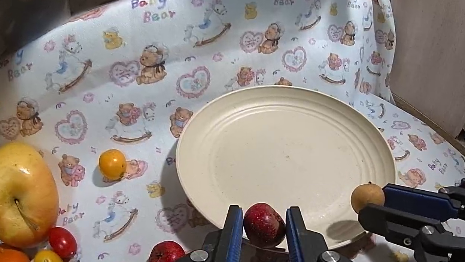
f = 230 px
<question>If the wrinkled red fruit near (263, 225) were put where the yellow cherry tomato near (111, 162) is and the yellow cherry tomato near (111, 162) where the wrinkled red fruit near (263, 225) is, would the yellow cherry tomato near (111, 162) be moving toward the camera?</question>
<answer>Yes.</answer>
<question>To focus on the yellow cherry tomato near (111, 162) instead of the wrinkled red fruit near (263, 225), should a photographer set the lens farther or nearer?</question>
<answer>Farther.</answer>
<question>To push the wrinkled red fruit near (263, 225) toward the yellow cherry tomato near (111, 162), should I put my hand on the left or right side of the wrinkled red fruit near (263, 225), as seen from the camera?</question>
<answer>Right.</answer>
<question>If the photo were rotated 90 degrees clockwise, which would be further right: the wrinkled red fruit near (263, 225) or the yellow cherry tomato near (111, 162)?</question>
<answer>The yellow cherry tomato.</answer>
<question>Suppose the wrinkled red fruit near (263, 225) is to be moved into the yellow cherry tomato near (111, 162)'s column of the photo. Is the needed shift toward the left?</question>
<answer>Yes.</answer>
